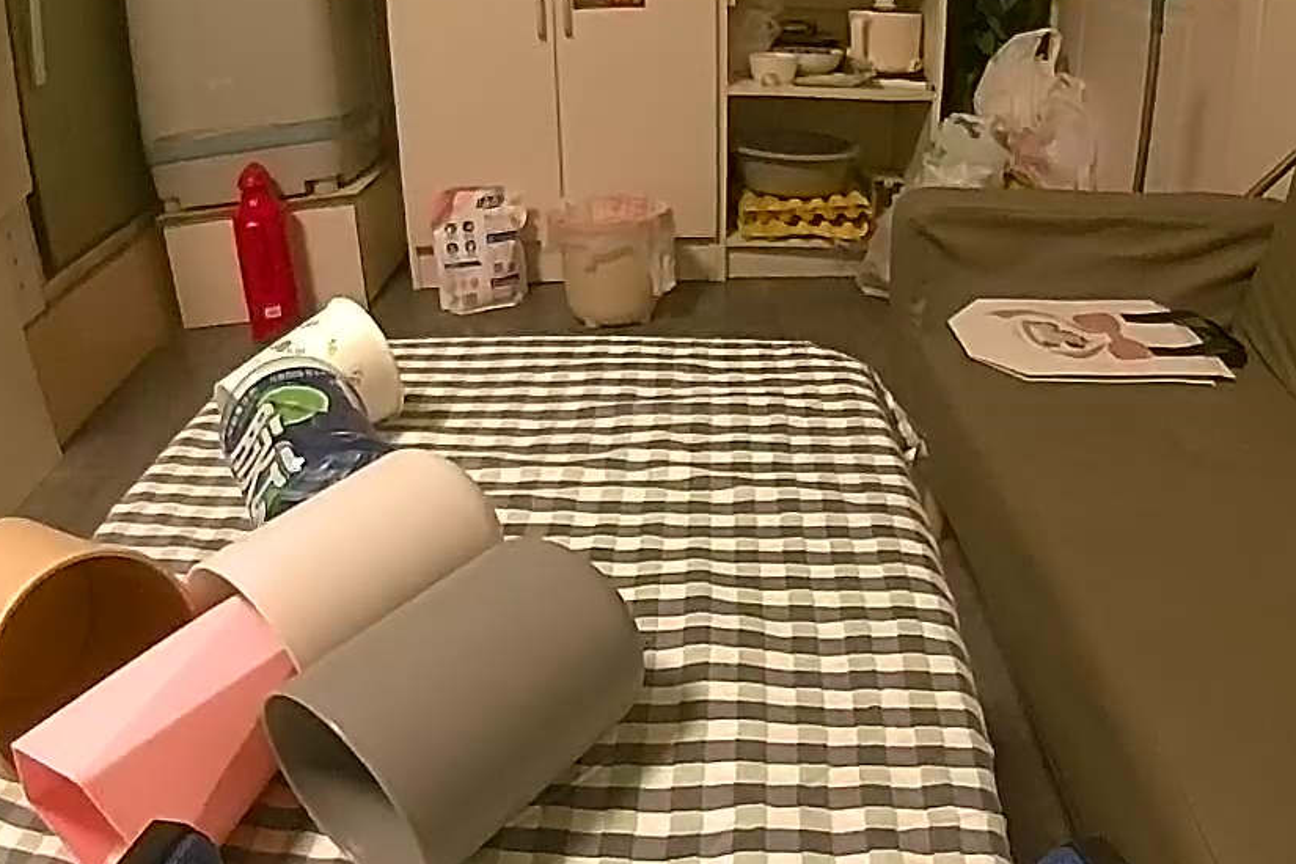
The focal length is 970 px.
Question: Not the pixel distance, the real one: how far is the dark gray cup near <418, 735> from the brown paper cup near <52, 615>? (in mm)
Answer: 158 millimetres.

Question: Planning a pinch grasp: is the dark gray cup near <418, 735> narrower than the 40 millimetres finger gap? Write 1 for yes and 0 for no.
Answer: 0

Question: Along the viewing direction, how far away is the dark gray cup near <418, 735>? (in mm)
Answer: 245 millimetres.

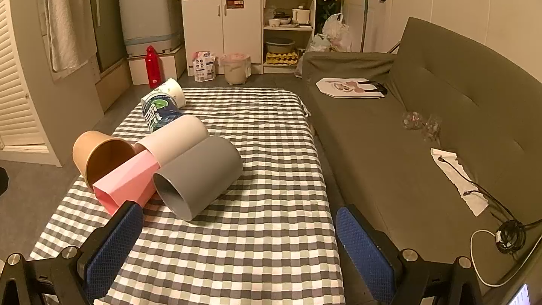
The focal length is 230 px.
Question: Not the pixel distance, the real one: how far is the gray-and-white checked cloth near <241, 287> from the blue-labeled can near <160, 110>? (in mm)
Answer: 296 millimetres.

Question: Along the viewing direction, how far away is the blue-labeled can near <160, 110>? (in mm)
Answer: 373 millimetres.

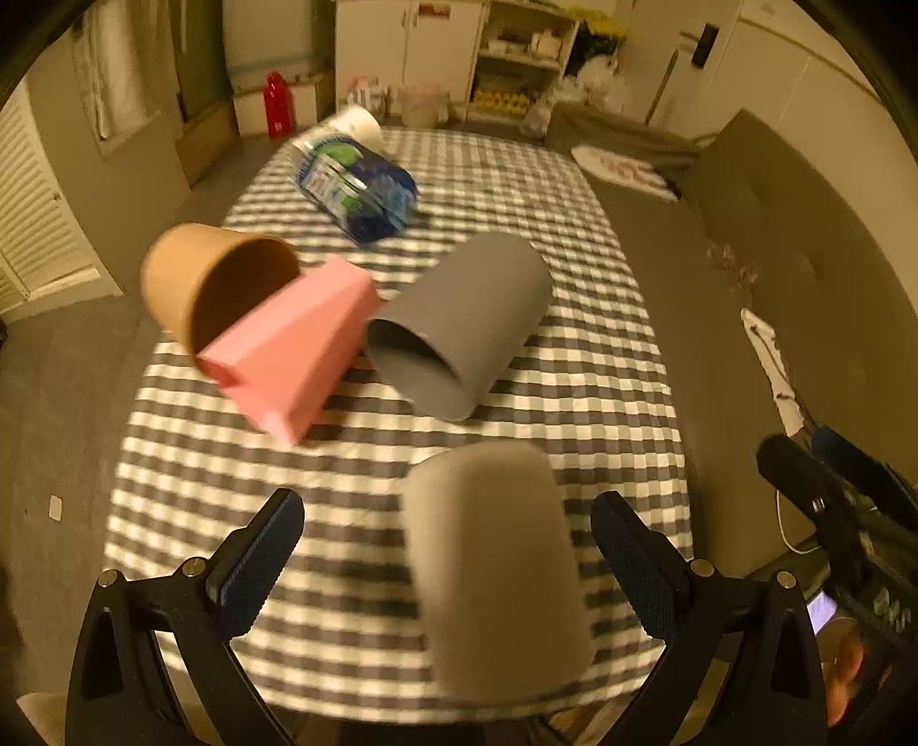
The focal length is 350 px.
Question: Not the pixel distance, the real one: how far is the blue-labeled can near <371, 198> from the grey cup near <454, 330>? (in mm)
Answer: 142 millimetres.

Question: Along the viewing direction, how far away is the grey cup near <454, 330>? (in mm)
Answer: 153 millimetres.

